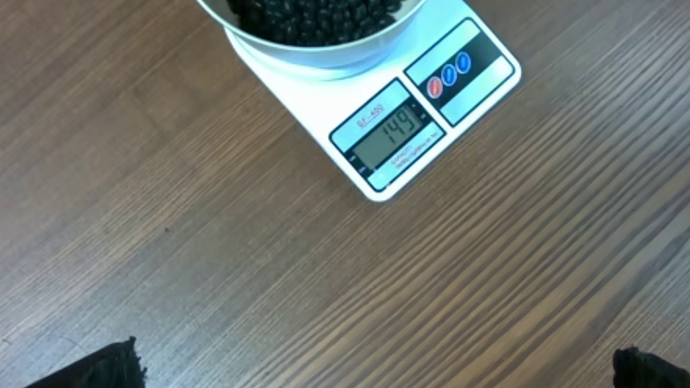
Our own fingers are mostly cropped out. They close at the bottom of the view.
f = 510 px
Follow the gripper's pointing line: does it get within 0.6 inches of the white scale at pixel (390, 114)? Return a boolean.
False
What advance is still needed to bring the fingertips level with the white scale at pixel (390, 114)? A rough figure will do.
0.28 metres.
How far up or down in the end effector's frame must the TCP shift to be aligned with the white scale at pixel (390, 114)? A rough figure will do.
Down: 0.04 metres.
